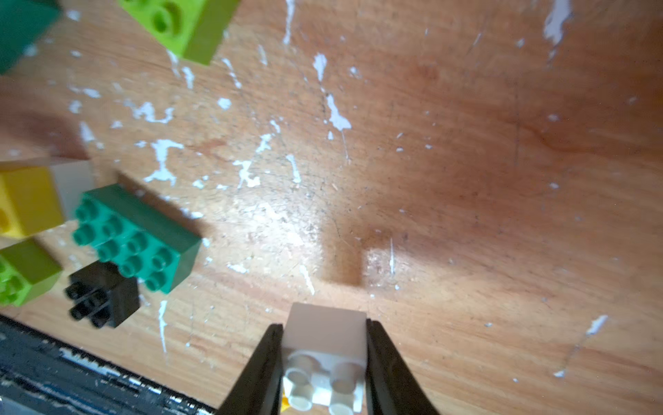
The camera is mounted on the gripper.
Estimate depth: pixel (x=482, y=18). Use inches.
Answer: 3.5
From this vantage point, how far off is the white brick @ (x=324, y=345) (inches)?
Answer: 3.2
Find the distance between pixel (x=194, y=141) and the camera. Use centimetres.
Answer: 12.6
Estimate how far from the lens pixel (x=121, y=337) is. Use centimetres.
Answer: 19.0
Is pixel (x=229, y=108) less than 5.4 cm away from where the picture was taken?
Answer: No
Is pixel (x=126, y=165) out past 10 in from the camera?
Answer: No
